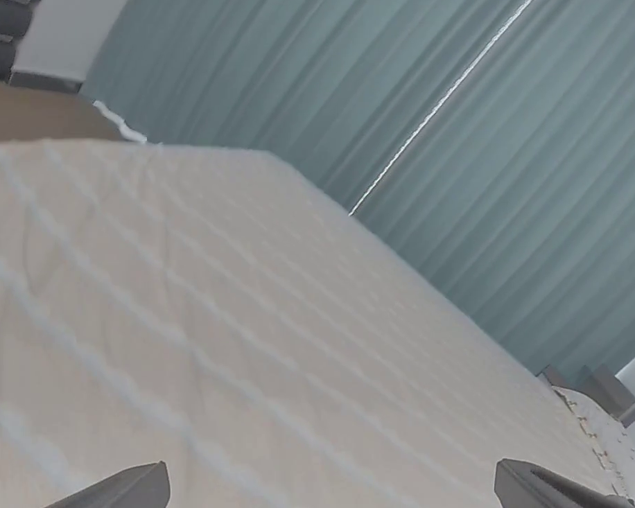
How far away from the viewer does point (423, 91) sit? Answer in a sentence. From the viewpoint of this photo, point (423, 91) is 147.1 cm away.
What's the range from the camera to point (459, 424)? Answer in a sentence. From the viewpoint of this photo, point (459, 424) is 50.6 cm away.
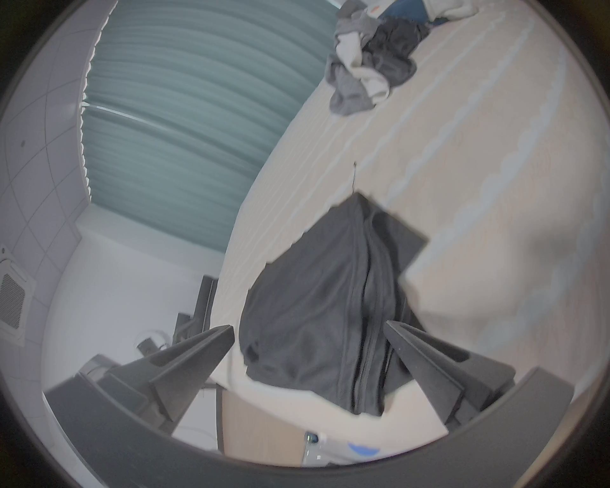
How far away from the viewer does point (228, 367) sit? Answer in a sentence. From the viewpoint of this photo, point (228, 367) is 40.5 cm away.
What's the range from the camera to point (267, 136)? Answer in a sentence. From the viewpoint of this photo, point (267, 136) is 135.2 cm away.
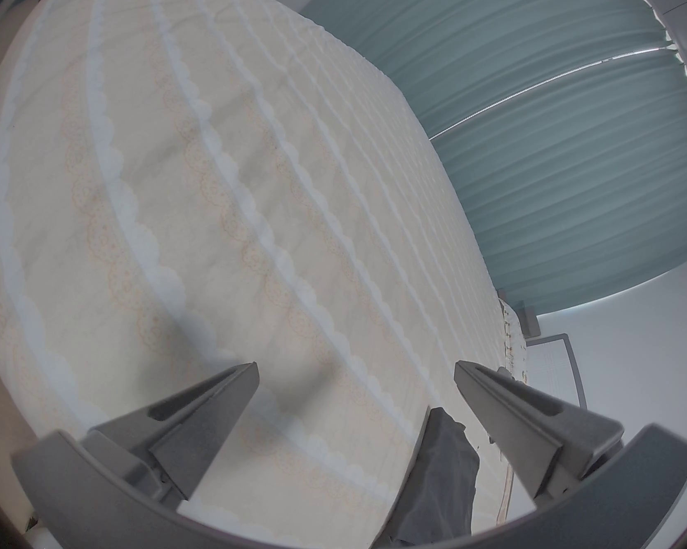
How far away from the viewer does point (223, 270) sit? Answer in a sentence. From the viewpoint of this photo, point (223, 270) is 12.5 cm away.
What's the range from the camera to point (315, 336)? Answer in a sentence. From the viewpoint of this photo, point (315, 336) is 16.2 cm away.
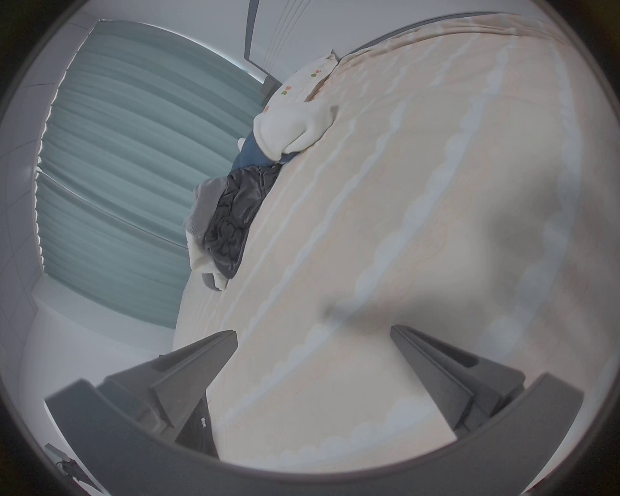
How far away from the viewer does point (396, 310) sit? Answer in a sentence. From the viewpoint of this photo, point (396, 310) is 8.7 cm away.
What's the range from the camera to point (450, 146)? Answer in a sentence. From the viewpoint of this photo, point (450, 146) is 8.6 cm away.
